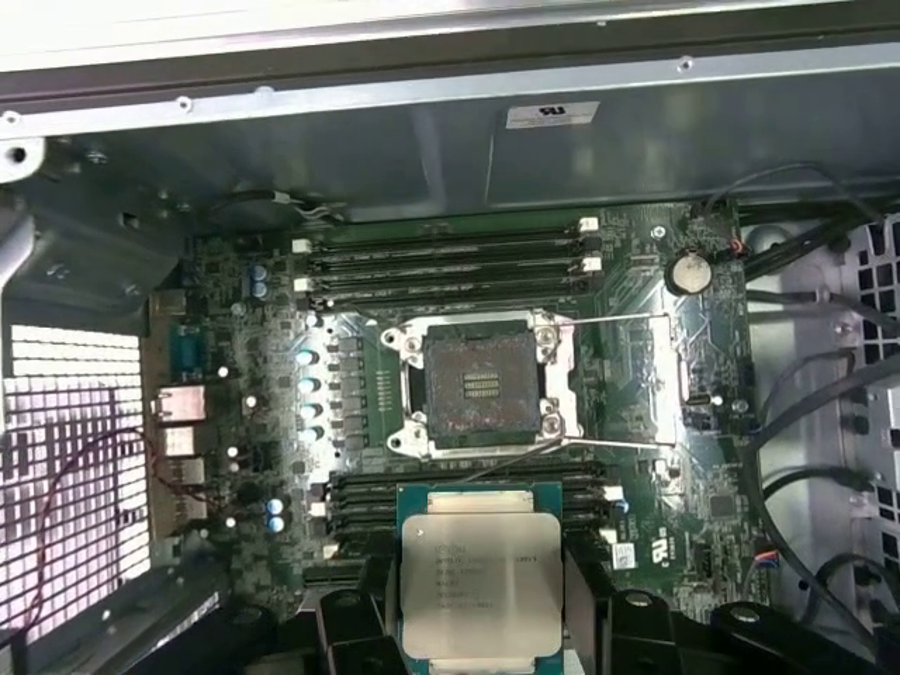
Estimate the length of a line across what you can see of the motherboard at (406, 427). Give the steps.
Actual span ≈ 28.9 cm
Endpoints: (195, 439), (751, 408)
Apparent span = sqrt((751 - 195)^2 + (439 - 408)^2) = 557 px
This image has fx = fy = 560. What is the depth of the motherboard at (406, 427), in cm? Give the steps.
Distance = focal length * actual span / apparent span = 560 * 28.9 / 557 = 29.1 cm
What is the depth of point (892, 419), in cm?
20.9
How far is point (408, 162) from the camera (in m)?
0.22
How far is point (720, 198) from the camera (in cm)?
29.1
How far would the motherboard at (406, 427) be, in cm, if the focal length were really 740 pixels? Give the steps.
Distance = focal length * actual span / apparent span = 740 * 28.9 / 557 = 38.4 cm
